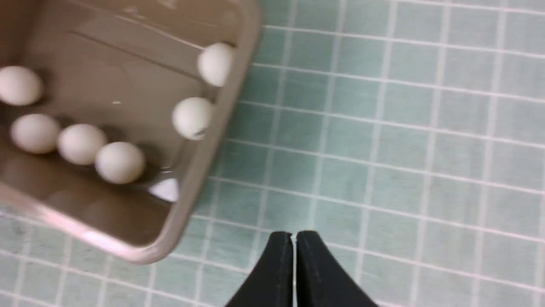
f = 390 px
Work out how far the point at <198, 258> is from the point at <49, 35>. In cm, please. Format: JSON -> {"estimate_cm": 29.7}
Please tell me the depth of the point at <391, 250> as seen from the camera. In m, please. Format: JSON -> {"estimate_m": 0.343}
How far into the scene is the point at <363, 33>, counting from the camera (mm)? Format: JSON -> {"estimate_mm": 372}
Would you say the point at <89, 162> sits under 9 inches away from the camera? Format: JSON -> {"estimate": false}
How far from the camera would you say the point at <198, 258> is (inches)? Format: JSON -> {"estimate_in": 14.7}
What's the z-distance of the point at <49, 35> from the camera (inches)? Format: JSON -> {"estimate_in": 16.9}
